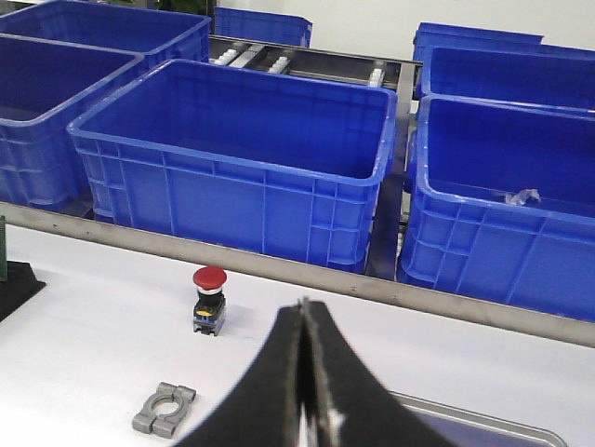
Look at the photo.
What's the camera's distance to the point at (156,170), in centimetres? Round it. 61 cm
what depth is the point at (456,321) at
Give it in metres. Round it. 0.60 m
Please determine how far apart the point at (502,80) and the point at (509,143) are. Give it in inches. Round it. 12 in
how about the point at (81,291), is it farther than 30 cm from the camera yes
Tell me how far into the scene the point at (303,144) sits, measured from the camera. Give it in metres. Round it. 0.87 m
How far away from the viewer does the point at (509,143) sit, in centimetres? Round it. 77 cm
